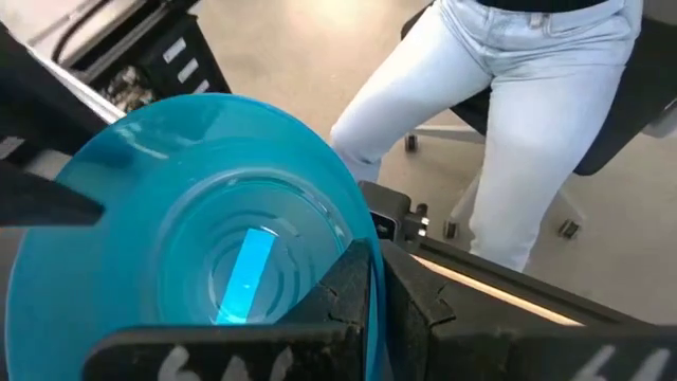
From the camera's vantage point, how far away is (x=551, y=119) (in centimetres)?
53.5

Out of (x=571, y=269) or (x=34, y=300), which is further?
(x=571, y=269)

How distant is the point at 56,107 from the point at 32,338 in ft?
0.254

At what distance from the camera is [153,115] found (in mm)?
115

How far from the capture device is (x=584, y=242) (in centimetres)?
103.9

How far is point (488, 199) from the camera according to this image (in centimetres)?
64.0

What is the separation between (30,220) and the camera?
0.100 m

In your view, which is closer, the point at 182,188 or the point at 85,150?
the point at 85,150

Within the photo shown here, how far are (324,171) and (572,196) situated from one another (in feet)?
4.155

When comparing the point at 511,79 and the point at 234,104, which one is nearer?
the point at 234,104

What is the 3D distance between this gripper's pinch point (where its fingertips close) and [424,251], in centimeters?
20.0

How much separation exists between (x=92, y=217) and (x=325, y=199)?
7.7 centimetres

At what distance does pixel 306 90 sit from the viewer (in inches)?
62.00

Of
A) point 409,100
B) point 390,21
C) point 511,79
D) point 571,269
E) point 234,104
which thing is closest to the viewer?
point 234,104

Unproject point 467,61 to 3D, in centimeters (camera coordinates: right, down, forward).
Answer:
(21.3, -22.3, 57.7)

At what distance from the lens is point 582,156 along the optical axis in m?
0.562

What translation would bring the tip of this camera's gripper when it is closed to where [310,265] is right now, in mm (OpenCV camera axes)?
(-22, 9, 25)

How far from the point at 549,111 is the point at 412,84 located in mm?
232

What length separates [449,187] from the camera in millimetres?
1191

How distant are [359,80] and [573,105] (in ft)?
3.736

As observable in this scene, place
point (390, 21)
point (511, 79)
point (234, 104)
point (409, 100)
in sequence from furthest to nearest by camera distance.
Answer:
point (390, 21) → point (409, 100) → point (511, 79) → point (234, 104)

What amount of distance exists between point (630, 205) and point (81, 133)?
4.607ft

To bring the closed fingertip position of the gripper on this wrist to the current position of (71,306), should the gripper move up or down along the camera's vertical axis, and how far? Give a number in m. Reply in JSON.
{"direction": "down", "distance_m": 0.022}

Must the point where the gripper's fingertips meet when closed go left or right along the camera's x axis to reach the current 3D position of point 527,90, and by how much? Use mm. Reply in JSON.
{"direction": "right", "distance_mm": 288}

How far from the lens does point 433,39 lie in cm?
59.0

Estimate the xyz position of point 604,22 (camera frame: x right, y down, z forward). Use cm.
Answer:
(39.9, -26.0, 51.4)

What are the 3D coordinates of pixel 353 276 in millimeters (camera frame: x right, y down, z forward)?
(3, 19, 77)
